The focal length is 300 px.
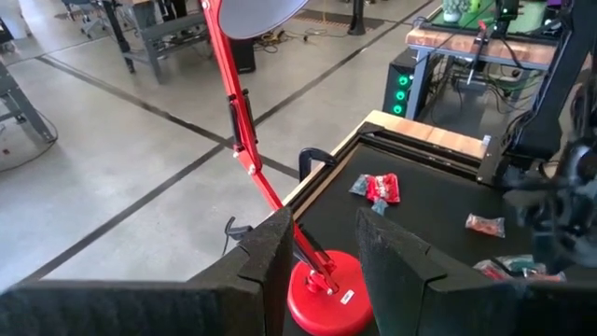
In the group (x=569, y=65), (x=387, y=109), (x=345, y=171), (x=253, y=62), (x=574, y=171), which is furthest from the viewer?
(x=253, y=62)

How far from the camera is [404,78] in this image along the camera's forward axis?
2.152 meters

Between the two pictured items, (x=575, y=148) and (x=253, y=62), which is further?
(x=253, y=62)

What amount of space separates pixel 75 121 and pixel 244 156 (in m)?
3.100

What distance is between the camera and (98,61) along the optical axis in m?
3.893

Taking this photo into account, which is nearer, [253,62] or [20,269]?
[20,269]

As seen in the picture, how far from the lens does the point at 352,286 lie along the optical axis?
496 mm

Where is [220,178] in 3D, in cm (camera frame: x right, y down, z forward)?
(-54.8, 5.8, 207.5)

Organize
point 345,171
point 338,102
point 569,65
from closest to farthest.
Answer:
point 569,65 < point 345,171 < point 338,102

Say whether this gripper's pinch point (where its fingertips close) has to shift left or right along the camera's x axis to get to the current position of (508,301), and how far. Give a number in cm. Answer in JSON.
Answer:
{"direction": "right", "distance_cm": 1.7}

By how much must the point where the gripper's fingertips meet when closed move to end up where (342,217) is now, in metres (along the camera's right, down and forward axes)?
(0.080, 0.082, 0.534)

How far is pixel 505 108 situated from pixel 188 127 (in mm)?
2623

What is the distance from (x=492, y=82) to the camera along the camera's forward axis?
2345 mm

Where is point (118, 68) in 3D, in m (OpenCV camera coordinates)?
(-2.229, -1.249, 3.675)

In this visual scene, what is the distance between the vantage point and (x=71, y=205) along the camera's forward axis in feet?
6.340

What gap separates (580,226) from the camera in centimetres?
38.9

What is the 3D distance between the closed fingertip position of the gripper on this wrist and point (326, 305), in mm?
413

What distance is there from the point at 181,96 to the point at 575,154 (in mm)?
3182

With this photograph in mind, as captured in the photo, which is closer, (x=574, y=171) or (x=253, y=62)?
(x=574, y=171)

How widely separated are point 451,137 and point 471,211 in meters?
0.277

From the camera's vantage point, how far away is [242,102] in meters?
0.399

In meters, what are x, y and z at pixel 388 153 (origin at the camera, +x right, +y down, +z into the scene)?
(0.232, -0.044, 0.795)

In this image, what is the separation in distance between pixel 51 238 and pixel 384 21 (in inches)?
192.80

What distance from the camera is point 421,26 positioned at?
5.371ft

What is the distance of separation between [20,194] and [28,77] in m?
2.406

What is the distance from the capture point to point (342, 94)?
2.933 metres

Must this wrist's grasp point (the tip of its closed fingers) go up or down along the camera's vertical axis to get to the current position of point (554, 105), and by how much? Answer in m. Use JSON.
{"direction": "up", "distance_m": 0.140}
